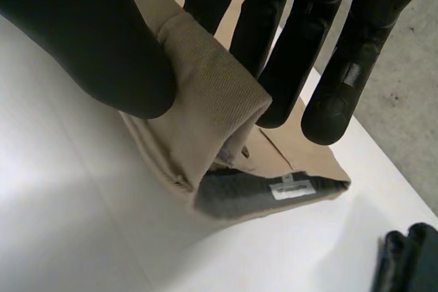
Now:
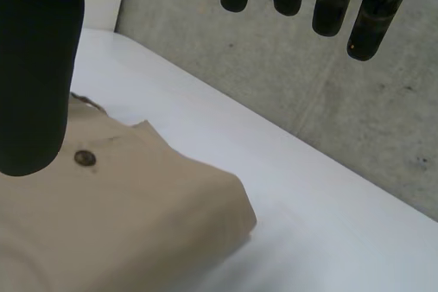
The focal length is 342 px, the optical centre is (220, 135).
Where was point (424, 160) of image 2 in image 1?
[396, 98]
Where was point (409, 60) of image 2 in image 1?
[423, 2]
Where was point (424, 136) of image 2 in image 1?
[405, 77]
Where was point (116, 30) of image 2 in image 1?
out of view
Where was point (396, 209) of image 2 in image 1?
[355, 130]
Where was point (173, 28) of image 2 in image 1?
out of view
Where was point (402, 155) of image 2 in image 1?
[379, 88]
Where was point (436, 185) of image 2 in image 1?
[396, 121]
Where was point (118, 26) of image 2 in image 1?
out of view
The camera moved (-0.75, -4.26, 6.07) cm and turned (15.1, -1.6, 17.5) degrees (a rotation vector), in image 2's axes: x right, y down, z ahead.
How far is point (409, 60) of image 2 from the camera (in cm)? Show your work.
Match in image 1: (423, 2)
Lens distortion: small
Corrected for the turn = (423, 2) rotated by (-15.1, 1.6, -17.5) degrees = (385, 45)
Parallax in x = 385 - 409 = -24 px
Pixels from centre = 385 - 220 = 165 px
Depth = (focal length × move right - pixels from centre × move ahead) / parallax = (342 × (-0.75) - 165 × 6.07) / (-24) = (-256.5 - 1001.55) / (-24) = -1258.05 / (-24) = 52.4 cm
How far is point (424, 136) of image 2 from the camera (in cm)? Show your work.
Match in image 1: (405, 77)
Lens distortion: small
Corrected for the turn = (405, 77) rotated by (-15.1, 1.6, -17.5) degrees = (399, 113)
Parallax in x = 399 - 424 = -25 px
Pixels from centre = 399 - 220 = 179 px
Depth = (focal length × move right - pixels from centre × move ahead) / parallax = (342 × (-0.75) - 179 × 6.07) / (-25) = (-256.5 - 1086.53) / (-25) = -1343.03 / (-25) = 53.7 cm
